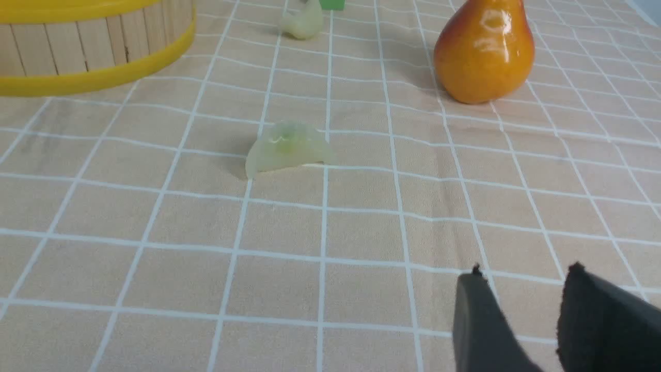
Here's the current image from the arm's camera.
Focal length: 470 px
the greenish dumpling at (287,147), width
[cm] 3.0 centimeters
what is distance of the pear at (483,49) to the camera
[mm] 375 millimeters
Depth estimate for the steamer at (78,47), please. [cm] 32.0 centimeters
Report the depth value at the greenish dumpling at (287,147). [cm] 30.8 centimeters
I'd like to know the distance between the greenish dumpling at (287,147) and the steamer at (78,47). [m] 0.160 meters
